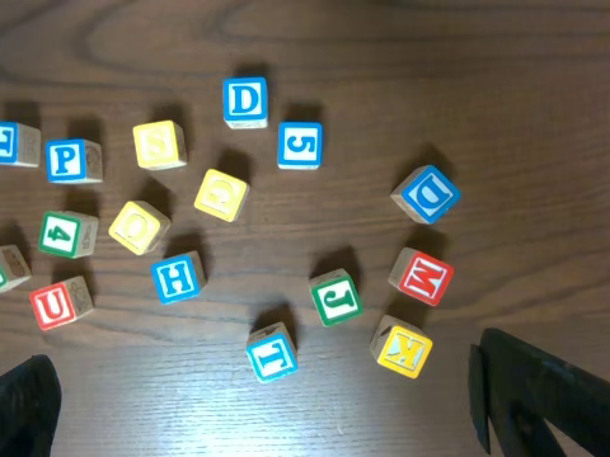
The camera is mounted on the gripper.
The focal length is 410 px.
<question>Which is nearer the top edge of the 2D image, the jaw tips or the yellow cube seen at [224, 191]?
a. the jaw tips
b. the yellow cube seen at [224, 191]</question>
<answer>b.</answer>
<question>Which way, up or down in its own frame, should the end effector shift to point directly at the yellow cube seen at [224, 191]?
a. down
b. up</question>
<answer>a.</answer>
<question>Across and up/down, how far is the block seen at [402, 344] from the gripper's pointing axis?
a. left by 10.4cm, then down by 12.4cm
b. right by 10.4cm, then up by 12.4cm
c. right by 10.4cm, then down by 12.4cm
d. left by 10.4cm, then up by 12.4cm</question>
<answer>c.</answer>
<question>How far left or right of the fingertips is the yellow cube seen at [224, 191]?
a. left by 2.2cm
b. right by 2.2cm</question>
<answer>a.</answer>
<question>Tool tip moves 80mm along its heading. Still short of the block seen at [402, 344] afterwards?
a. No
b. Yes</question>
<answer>b.</answer>
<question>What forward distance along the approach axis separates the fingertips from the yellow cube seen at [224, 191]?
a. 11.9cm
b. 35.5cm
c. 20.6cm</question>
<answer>c.</answer>
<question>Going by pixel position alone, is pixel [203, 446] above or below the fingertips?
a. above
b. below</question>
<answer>b.</answer>
